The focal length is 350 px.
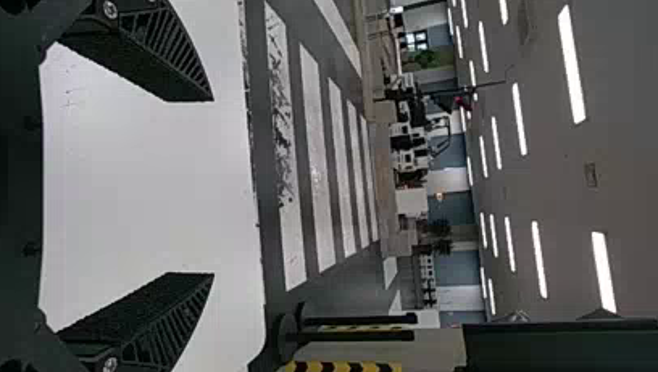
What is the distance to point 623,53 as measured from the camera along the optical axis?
109.86 inches

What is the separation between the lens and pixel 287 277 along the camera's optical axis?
261.6 centimetres

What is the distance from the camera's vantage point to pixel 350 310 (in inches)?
163.10

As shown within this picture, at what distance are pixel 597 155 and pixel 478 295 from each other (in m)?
12.182

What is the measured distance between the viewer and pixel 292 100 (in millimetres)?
3117

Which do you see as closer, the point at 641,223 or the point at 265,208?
the point at 265,208

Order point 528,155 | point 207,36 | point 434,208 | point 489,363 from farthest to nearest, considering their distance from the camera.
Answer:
point 434,208 > point 528,155 > point 489,363 > point 207,36

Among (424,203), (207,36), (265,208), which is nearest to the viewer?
(207,36)

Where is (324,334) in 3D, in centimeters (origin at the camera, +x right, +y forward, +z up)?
(-2.7, 230.8, -98.0)

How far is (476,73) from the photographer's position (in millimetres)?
9664

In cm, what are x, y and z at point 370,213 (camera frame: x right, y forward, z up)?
(70.5, 601.2, -47.1)

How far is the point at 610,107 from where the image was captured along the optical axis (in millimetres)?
3050

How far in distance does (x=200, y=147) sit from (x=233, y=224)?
15.6cm

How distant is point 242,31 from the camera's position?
92.68 inches

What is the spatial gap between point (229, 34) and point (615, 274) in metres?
4.051

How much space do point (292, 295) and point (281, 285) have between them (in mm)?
211

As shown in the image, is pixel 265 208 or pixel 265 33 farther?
pixel 265 33

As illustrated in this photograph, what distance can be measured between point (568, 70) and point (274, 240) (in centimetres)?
363.4

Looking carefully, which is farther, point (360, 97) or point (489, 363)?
point (360, 97)

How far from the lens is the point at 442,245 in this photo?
14596 millimetres

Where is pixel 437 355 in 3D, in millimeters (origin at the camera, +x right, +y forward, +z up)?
(742, 2366, -1157)

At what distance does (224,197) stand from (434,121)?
1189.8 cm

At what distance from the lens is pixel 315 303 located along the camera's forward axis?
10.136 ft
